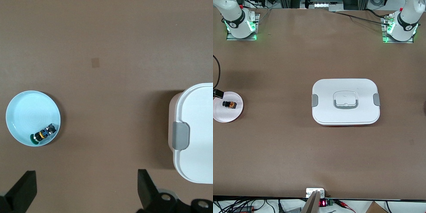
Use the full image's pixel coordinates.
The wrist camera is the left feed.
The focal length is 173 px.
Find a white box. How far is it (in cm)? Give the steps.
Pixel: (208, 133)
Edge pixels: (203, 83), (203, 183)
Size in pixels = 183 - 83 = 100 px
Real size ~ 23.2 cm
Depth = focal length * real size / size in pixels = 173 * 23.2 / 100 = 40.1 cm
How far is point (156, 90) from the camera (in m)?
0.529
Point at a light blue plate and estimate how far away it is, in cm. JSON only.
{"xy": [26, 117], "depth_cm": 57.4}
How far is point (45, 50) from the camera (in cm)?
54.2
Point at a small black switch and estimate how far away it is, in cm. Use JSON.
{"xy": [44, 133], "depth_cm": 53.6}
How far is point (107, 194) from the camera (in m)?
0.586
